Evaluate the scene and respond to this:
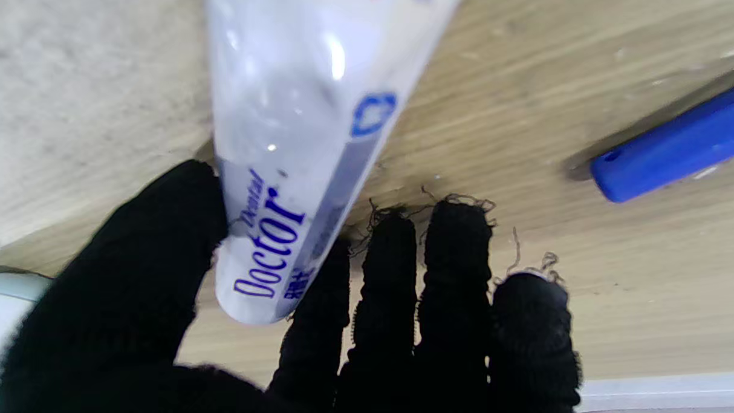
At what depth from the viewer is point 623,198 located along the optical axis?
9.2 centimetres

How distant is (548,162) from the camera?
9.5 cm

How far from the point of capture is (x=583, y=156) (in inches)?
3.68

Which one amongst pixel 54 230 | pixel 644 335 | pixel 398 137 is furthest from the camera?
pixel 644 335

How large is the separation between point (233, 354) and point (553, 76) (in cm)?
31.1

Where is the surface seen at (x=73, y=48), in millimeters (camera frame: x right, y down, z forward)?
(-65, -35, 72)

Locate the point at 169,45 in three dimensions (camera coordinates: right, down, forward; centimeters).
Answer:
(-4.3, -3.5, 7.1)

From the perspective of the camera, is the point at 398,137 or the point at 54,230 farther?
the point at 54,230

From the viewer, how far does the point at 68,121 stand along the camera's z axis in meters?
0.088

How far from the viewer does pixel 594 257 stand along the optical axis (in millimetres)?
139

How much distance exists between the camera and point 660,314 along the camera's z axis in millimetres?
190

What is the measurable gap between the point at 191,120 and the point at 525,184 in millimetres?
98

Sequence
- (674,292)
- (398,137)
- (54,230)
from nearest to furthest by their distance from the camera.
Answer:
(398,137)
(54,230)
(674,292)

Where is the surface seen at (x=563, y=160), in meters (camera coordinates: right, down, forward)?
(0.056, -0.013, 0.095)

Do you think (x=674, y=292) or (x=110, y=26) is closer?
(x=110, y=26)

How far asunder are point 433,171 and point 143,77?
7.9 cm

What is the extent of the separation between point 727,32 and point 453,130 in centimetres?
5.6

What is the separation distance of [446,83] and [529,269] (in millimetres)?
108

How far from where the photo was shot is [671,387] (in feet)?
1.092

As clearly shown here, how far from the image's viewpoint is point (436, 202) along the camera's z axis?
0.110 meters

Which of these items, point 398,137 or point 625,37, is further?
point 398,137

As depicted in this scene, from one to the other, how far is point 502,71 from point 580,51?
1.5cm

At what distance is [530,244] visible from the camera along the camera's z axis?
132 millimetres
